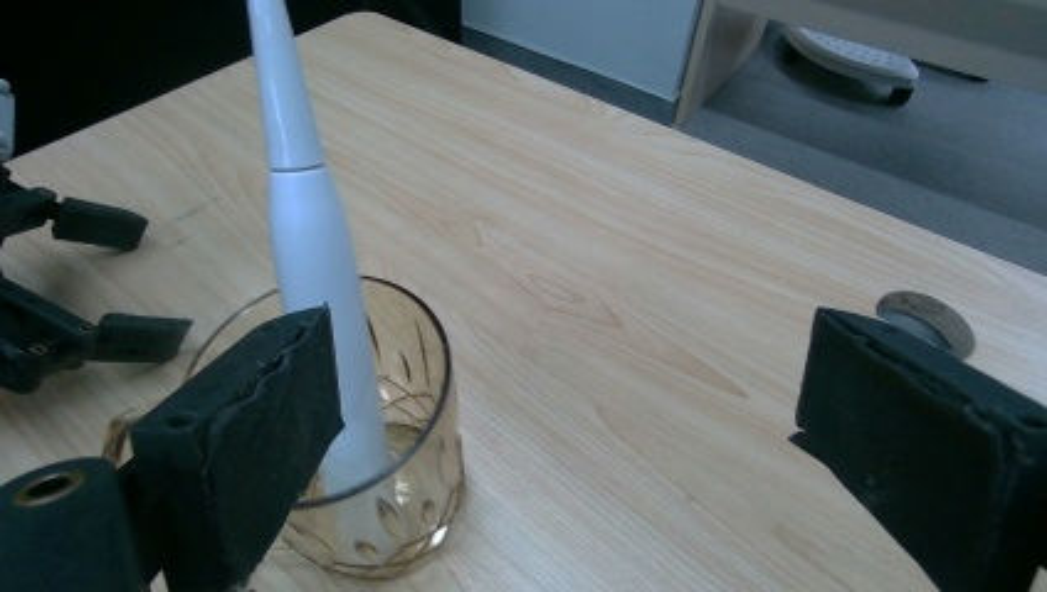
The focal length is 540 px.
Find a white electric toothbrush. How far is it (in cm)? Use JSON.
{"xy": [314, 257], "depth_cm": 15.1}
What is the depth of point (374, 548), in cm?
17.1
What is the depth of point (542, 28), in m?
1.449
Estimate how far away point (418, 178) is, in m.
0.366
